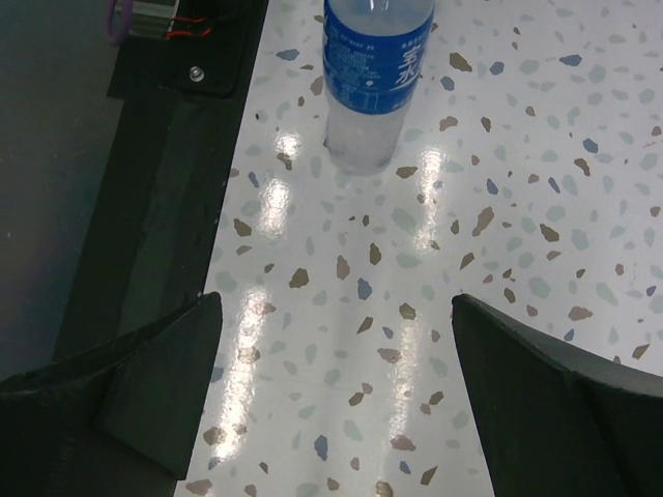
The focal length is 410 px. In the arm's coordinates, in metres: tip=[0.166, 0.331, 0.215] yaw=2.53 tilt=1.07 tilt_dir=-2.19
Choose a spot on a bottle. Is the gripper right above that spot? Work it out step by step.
Bottle: pixel (374, 38)
Spot straight below the gripper: (335, 322)
Offset right in the picture ≈ 0.021 m
Offset up in the picture ≈ 0.143 m
Picture right, in the arm's axes = (cos(yaw), sin(yaw)) = (cos(2.53), sin(2.53)) = (-0.819, 0.574)
Picture up, in the arm's axes = (-sin(yaw), cos(yaw)) = (-0.574, -0.819)
Move = offset right × picture right + offset up × picture up = 0.021 × (-0.819, 0.574) + 0.143 × (-0.574, -0.819) = (-0.099, -0.105) m
Goal = tip + move = (0.166, 0.331) + (-0.099, -0.105) = (0.067, 0.226) m
Length of the move = √((-0.099)² + (-0.105)²) = 0.144 m
Lined up (within 0.02 m)? 0.144 ≥ 0.02, so no
